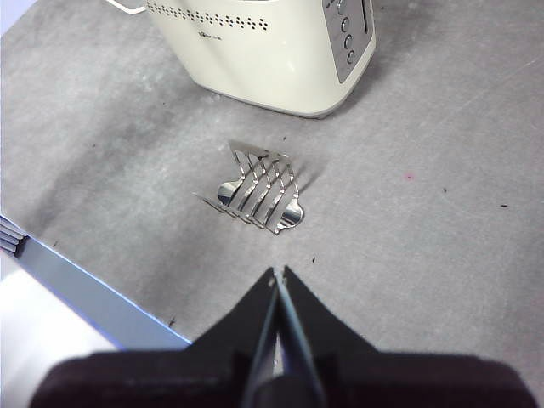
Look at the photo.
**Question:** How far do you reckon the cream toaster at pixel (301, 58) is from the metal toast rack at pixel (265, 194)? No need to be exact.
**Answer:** 0.15 metres

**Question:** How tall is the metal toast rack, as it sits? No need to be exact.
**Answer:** 0.03 metres

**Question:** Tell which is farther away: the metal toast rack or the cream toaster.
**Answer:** The metal toast rack

